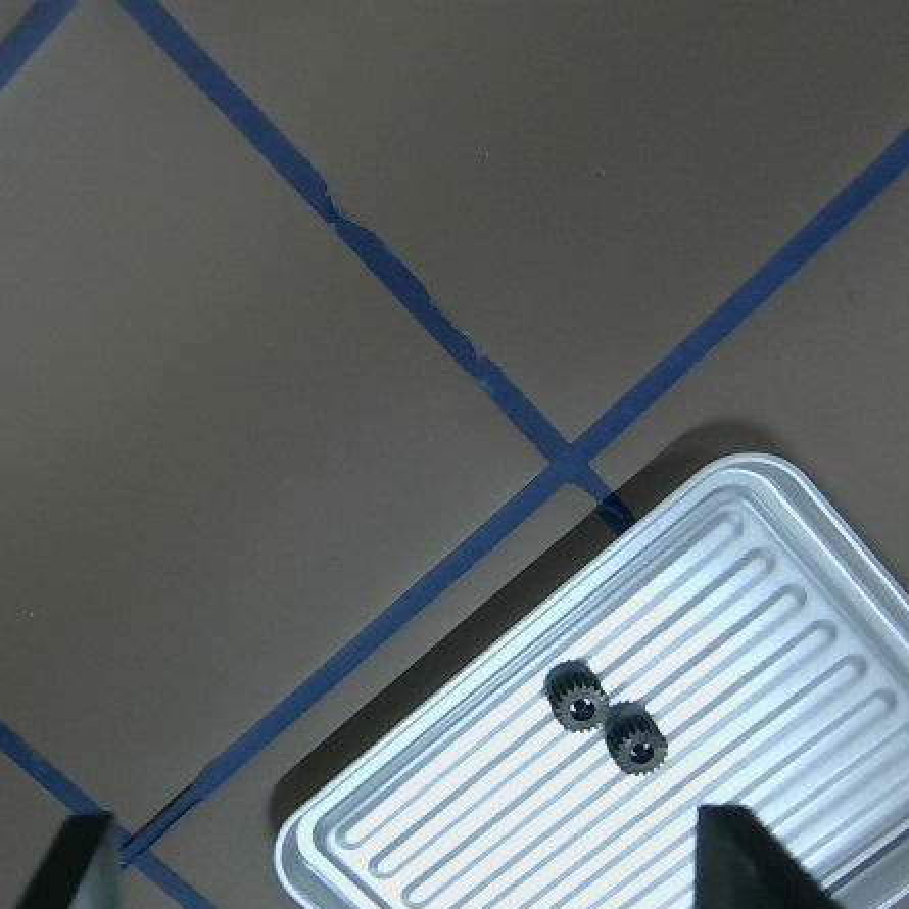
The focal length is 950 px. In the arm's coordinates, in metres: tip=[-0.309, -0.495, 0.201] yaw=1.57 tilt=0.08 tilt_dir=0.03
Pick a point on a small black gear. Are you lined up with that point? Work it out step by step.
Small black gear: pixel (579, 699)
Spot straight below the gripper: (361, 536)
Error right in the picture ≈ 0.083 m
Error up in the picture ≈ -0.064 m
Picture right, in the arm's axes = (cos(yaw), sin(yaw)) = (cos(1.57), sin(1.57)) = (0.001, 1.000)
Picture up, in the arm's axes = (-sin(yaw), cos(yaw)) = (-1.000, 0.001)
Move = error right × picture right + error up × picture up = 0.083 × (0.001, 1.000) + (-0.064) × (-1.000, 0.001) = (0.064, 0.083) m
Target = tip + move = (-0.309, -0.495) + (0.064, 0.083) = (-0.245, -0.412) m
Distance to move = √(0.064² + 0.083²) = 0.105 m
Lined up (within 0.02 m)? 0.105 ≥ 0.02, so no
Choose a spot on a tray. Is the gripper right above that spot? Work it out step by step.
Tray: pixel (483, 846)
Spot straight below the gripper: (361, 536)
Error right in the picture ≈ 0.049 m
Error up in the picture ≈ -0.135 m
Picture right, in the arm's axes = (cos(yaw), sin(yaw)) = (cos(1.57), sin(1.57)) = (0.001, 1.000)
Picture up, in the arm's axes = (-sin(yaw), cos(yaw)) = (-1.000, 0.001)
Move = error right × picture right + error up × picture up = 0.049 × (0.001, 1.000) + (-0.135) × (-1.000, 0.001) = (0.135, 0.049) m
Target = tip + move = (-0.309, -0.495) + (0.135, 0.049) = (-0.174, -0.446) m
Distance to move = √(0.135² + 0.049²) = 0.144 m
Lined up (within 0.02 m)? 0.144 ≥ 0.02, so no
